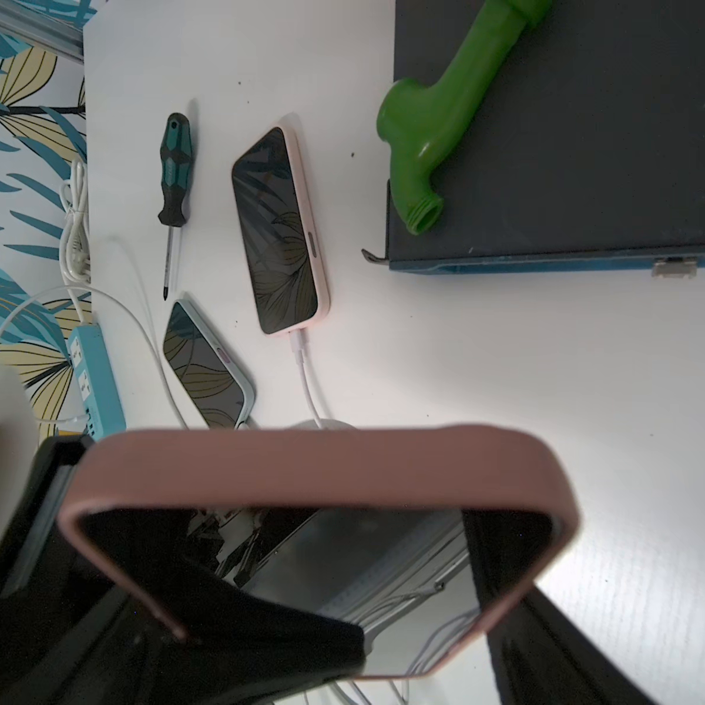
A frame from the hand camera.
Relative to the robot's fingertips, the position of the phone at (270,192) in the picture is higher.
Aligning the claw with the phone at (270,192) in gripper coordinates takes 1.8 inches left and 1.9 inches up.
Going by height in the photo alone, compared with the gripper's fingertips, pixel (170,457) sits higher.
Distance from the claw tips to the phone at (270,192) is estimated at 11.4 inches.
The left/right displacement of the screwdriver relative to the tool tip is 5.8 inches left.
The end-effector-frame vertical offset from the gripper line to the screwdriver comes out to 2.9 inches up.
